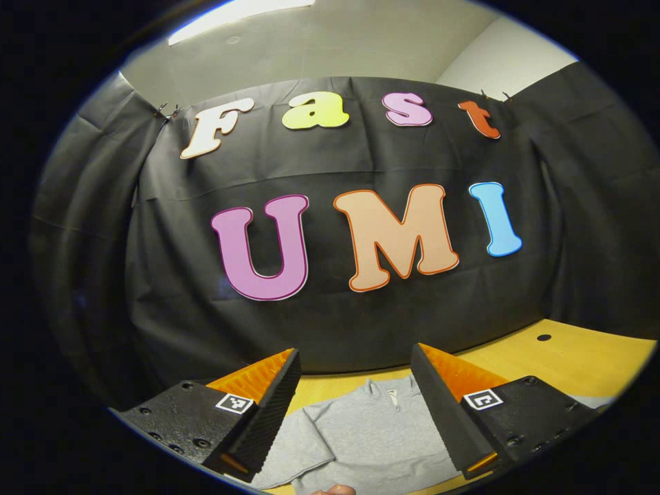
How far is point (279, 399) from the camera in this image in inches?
3.41

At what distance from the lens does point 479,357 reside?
0.458 m

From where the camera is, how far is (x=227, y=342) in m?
0.592

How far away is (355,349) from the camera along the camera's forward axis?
565 mm

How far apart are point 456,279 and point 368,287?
264 mm

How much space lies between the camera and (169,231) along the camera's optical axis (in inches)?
23.17

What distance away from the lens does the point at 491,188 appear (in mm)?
573

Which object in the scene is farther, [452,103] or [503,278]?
[452,103]

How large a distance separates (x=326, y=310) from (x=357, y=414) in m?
0.325

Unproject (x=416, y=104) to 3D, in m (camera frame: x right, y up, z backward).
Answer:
(0.329, 0.666, -0.660)

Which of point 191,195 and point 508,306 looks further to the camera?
point 191,195

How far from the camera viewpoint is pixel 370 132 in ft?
2.107

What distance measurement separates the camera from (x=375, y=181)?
0.614 m

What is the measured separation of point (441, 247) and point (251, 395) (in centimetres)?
61.8

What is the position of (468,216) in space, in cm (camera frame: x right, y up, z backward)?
(42.8, 11.4, -58.1)

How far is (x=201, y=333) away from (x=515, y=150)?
4.570ft

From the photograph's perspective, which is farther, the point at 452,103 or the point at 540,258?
the point at 452,103

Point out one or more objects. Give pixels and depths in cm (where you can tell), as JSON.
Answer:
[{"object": "table", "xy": [560, 364]}, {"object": "back wall", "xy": [354, 275], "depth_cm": 58.0}, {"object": "grey garment", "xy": [368, 433]}]
